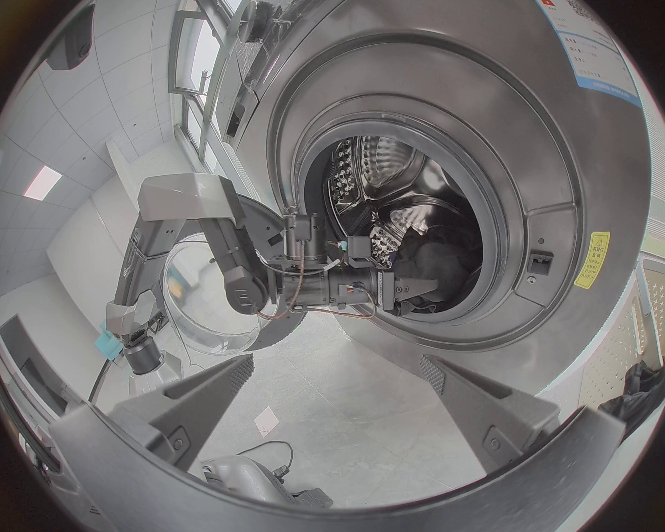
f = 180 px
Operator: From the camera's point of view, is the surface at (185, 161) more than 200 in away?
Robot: no
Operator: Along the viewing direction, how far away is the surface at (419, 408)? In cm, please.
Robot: approximately 37.6 cm
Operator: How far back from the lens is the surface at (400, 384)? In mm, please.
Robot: approximately 458 mm
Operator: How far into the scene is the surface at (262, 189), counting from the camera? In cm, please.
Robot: approximately 37.1 cm
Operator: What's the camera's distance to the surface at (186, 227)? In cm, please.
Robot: approximately 30.7 cm
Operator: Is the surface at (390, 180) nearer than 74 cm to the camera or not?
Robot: yes
